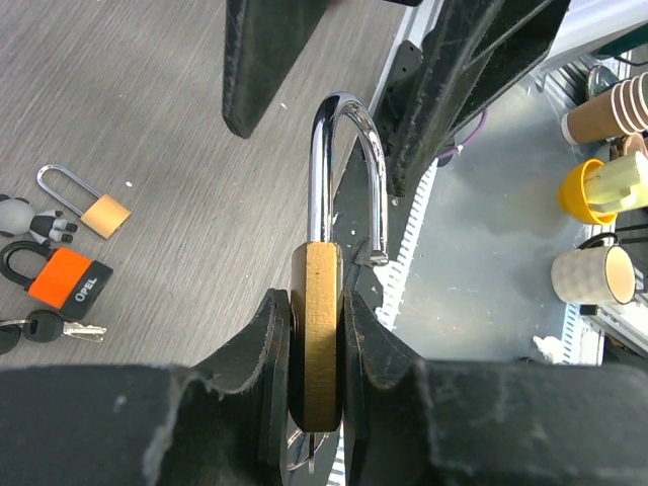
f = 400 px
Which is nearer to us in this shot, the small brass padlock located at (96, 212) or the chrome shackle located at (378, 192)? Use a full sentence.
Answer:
Of the small brass padlock located at (96, 212) and the chrome shackle located at (378, 192), the shallower in depth is the chrome shackle.
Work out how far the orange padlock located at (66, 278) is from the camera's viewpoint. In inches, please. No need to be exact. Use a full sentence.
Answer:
Along the camera's viewing axis, the orange padlock located at (66, 278) is 12 inches out.
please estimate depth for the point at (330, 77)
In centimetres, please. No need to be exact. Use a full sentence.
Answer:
The range from the camera to the point at (330, 77) is 48 centimetres.
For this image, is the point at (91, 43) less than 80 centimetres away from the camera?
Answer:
yes
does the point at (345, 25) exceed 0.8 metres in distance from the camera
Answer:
no
